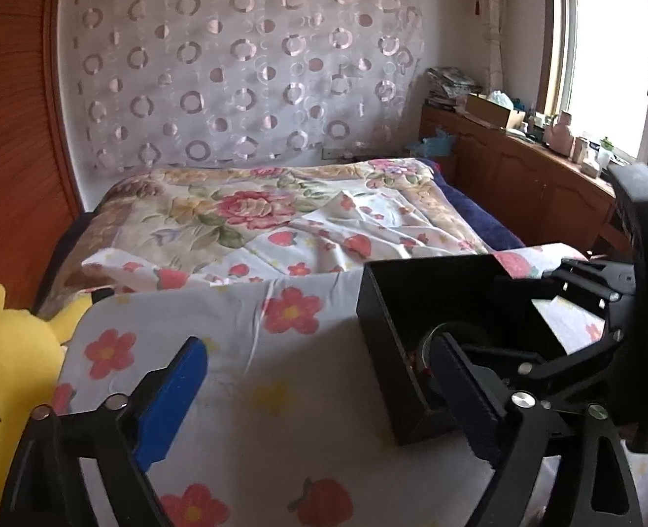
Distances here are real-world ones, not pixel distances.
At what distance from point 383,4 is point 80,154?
2.199 meters

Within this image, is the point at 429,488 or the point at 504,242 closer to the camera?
the point at 429,488

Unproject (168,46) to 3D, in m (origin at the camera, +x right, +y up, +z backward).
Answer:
(-0.896, 1.250, -1.243)

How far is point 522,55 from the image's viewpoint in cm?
132.0

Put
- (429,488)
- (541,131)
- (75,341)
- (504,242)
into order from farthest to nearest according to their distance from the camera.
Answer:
(541,131)
(504,242)
(75,341)
(429,488)

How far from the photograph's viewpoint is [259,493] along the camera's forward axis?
139mm

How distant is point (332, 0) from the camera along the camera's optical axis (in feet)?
4.336

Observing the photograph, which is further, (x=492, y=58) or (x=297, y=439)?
(x=492, y=58)

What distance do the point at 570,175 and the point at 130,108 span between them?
2.389 meters

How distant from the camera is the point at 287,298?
273 millimetres

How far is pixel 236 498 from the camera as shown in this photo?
0.441ft

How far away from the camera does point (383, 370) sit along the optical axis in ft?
0.634

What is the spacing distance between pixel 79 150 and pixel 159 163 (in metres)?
0.612

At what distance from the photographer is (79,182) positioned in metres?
1.500

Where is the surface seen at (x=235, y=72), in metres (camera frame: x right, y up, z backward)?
(-0.520, 1.129, -1.482)

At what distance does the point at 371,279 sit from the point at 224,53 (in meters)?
1.808

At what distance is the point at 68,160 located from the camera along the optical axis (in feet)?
2.475

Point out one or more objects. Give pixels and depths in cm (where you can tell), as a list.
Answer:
- bangle [435,340]
- box [399,314]
- bed [271,215]: 92.7 cm
